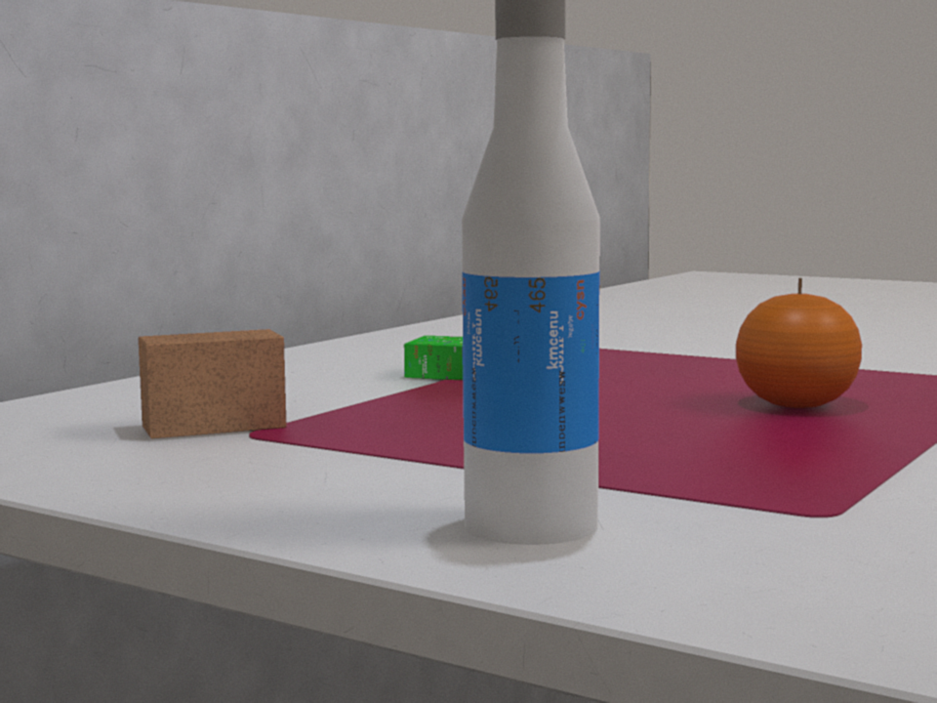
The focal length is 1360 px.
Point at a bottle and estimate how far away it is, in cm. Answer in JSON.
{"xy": [530, 302], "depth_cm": 56.9}
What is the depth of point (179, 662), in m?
1.188
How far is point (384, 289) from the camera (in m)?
1.391
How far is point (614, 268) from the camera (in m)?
1.803
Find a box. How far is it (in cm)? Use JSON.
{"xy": [212, 383], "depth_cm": 80.5}
